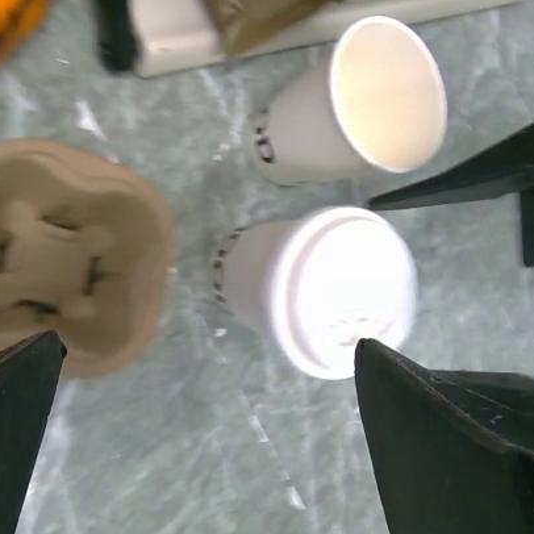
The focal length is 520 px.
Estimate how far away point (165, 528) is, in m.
0.332
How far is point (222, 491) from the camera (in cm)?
35.3
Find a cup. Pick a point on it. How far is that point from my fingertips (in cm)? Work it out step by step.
Where the fingertips would meet: pixel (205, 347), depth ≈ 14.9 cm
Cup: pixel (366, 112), depth ≈ 30.0 cm
Forward = object depth − fingertip depth = 30.0 − 14.9 = 15.1 cm
Right of the fingertips ≈ 8.8 cm
Down from the fingertips ≈ -11.9 cm
Straight-line distance = √(forward² + right² + down²) = √(15.1² + 8.8² + (-11.9)²) = 21.1 cm
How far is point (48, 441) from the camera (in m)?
0.299
